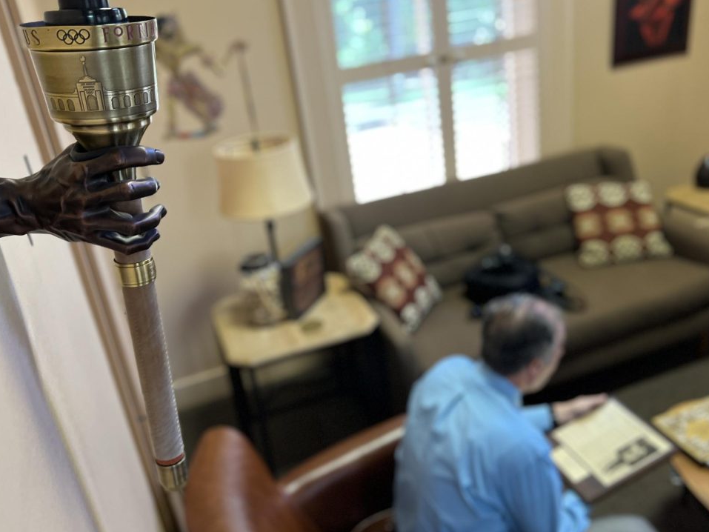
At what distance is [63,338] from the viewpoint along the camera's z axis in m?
0.64

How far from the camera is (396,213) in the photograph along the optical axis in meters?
2.94

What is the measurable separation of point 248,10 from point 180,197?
852 millimetres

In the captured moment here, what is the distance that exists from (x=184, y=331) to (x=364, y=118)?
132 centimetres

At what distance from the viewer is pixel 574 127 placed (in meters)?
3.50

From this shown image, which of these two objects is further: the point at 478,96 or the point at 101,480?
the point at 478,96

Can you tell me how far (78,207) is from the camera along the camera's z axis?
0.39 m

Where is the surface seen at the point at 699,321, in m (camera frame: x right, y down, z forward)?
(1.58, 0.26, 2.78)

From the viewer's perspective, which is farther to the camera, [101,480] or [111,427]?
[111,427]

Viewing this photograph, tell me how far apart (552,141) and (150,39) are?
11.0 feet

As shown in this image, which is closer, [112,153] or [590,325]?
[112,153]

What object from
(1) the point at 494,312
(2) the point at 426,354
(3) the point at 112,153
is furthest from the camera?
(2) the point at 426,354

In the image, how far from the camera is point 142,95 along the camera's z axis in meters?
0.38

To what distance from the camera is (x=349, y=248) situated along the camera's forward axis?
2830 mm

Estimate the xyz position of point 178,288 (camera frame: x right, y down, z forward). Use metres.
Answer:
(-0.79, 0.10, 2.84)

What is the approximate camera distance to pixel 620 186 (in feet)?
10.2

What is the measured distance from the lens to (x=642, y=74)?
3.59 metres

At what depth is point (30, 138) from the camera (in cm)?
80

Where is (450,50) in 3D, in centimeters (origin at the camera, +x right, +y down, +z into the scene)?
(48, -107, 305)

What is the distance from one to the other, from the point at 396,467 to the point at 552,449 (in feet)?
1.75

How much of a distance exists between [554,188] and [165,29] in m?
2.03

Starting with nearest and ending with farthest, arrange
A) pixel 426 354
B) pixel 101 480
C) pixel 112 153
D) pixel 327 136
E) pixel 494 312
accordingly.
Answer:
pixel 112 153 < pixel 101 480 < pixel 494 312 < pixel 426 354 < pixel 327 136

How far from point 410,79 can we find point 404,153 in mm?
358
